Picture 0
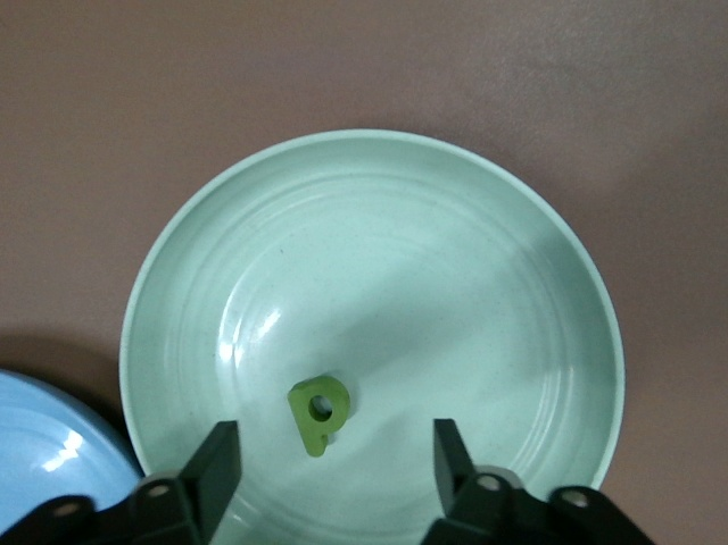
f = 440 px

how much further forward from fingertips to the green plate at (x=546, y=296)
~1.6 centimeters

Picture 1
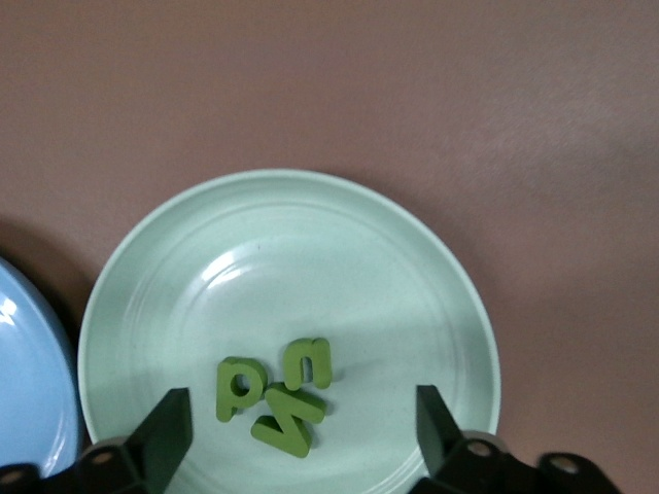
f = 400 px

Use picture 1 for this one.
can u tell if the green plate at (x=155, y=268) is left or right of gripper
Left

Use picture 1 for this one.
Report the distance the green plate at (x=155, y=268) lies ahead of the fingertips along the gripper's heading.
~3.9 centimeters

